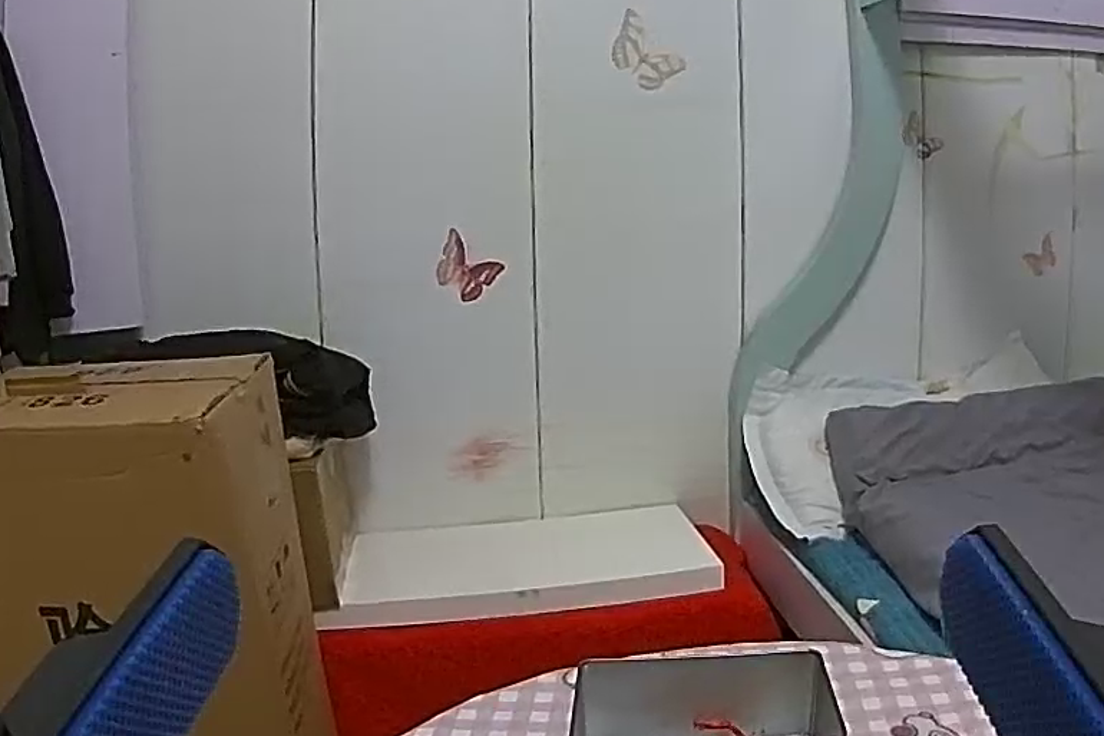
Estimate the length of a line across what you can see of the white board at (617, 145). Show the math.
Actual size ≈ 37.5 cm
Endpoints: (535, 146), (739, 144)
Size in pixels = √((739 - 535)² + (146 - 144)²) = 204 px
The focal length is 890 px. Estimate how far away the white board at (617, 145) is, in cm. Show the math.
Distance from the camera = focal length × actual size / size in pixels = 890 × 37.5 / 204 = 163.6 cm
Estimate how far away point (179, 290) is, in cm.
148.7
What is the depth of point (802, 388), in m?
1.652
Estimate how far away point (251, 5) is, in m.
1.450
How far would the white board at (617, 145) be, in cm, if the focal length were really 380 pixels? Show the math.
Distance from the camera = focal length × actual size / size in pixels = 380 × 37.5 / 204 = 69.9 cm
